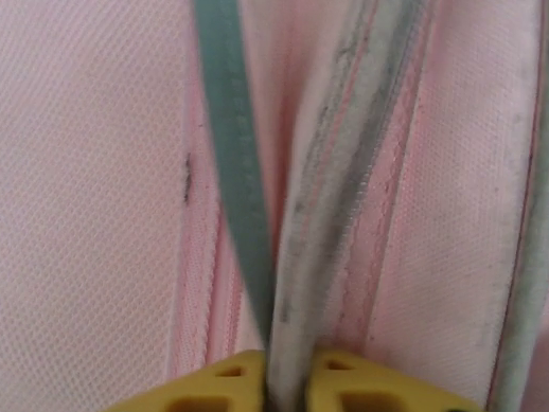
> The backpack at (71, 174) is how far from the camera, in mm?
It's about 102 millimetres away.
> how far is it the surface at (359, 76) to the backpack at (71, 174)
In mm, please.
Looks like 72 millimetres.
> From this vantage point, how far off is the surface at (359, 76), in mm?
75 millimetres.
